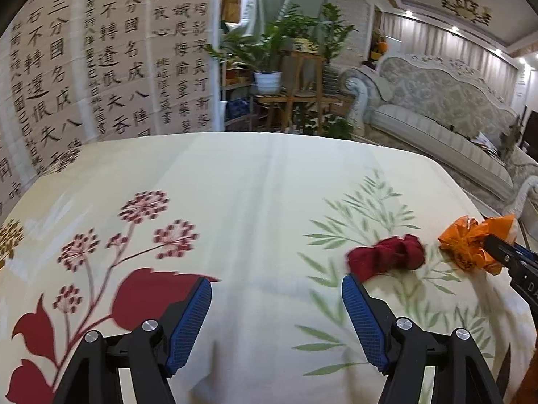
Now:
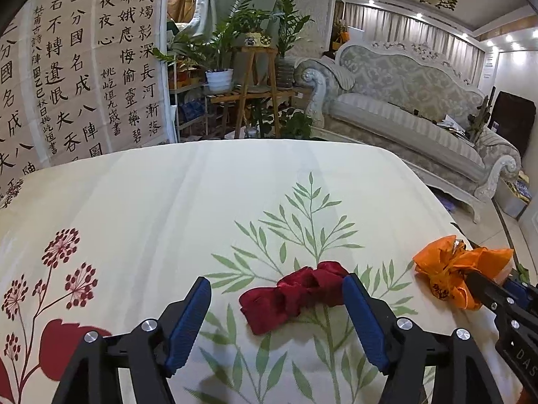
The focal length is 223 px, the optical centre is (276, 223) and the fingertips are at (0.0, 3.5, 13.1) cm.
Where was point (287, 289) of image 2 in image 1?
[384, 250]
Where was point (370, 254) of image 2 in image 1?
[425, 234]
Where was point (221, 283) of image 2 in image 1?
[320, 241]
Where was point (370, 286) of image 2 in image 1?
[428, 257]
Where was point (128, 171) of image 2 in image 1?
[208, 149]
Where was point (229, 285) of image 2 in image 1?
[327, 243]
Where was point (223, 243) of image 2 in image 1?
[317, 213]
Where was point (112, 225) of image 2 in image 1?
[205, 192]
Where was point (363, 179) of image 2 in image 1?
[415, 180]
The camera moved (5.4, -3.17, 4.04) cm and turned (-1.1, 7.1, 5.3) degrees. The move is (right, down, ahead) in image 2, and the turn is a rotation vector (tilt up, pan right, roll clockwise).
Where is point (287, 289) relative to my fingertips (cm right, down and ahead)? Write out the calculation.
Match in image 1: (384, 250)
Lens distortion: too large to triangulate
Depth by eye ≈ 12.5 cm
Right of the camera = (x − centre x) × depth / focal length = (287 − 276) × 12.5 / 223 = 0.6 cm
Down from the camera = (y − centre y) × depth / focal length = (289 − 223) × 12.5 / 223 = 3.7 cm
From the fingertips = (right, down, depth) − fingertips = (0.6, 3.7, 12.5) − (0.0, 3.5, 13.1) = (0.6, 0.2, -0.6) cm
Between the fingers? yes
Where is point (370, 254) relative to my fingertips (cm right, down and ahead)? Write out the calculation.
Match in image 1: (425, 234)
Lens distortion: significant, but it mostly cancels in the depth
Without the rotation = (425, 234) rotated by (1.1, -7.1, -5.3) degrees = (388, 217)
Disparity in y = 217 − 254 = -37 px
Pixels from centre = 217 − 223 = -6 px
Depth = (focal length × move down − pixels from centre × move ahead) / disparity = (223 × (-3.17) − (-6) × 4.04) / (-37) = (-706.91 − (-24.24)) / (-37) = -682.67 / (-37) = 18.5 cm
Right of the camera ≈ 8.4 cm
Down from the camera ≈ 2.8 cm
From the fingertips = (right, down, depth) − fingertips = (8.4, 2.8, 18.5) − (0.0, 3.5, 13.1) = (8.4, -0.7, 5.4) cm
Between the fingers? no
